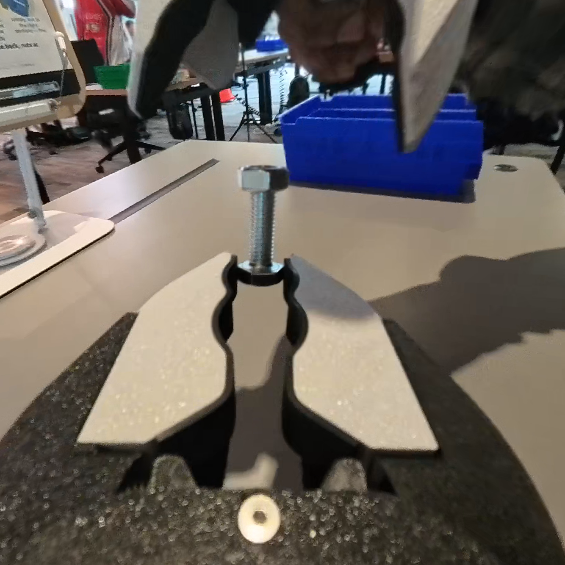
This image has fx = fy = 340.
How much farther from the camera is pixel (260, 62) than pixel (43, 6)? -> approx. 3016 mm
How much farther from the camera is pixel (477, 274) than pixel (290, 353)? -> approx. 81 mm
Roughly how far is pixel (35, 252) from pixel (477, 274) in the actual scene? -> approx. 508 mm
